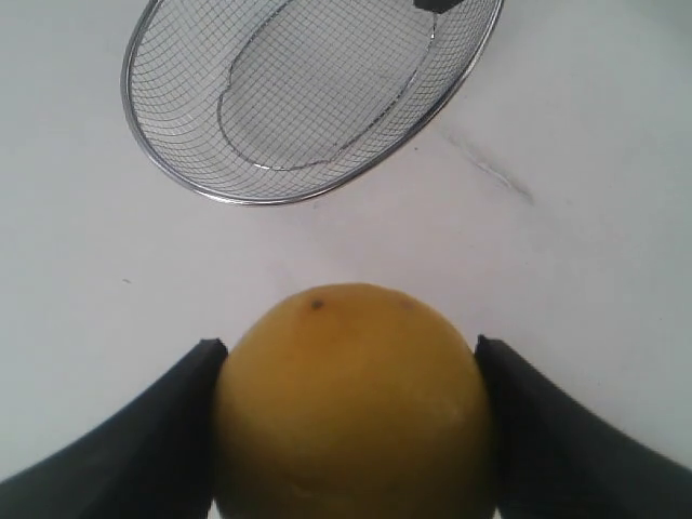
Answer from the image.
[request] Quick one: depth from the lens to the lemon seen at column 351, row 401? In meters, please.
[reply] 0.086 m
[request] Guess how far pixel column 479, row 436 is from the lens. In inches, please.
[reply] 3.7 in
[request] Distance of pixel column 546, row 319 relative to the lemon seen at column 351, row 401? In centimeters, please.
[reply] 31.0 cm
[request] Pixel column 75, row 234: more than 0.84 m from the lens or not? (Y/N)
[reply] N
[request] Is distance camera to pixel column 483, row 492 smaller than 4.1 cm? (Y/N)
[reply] N
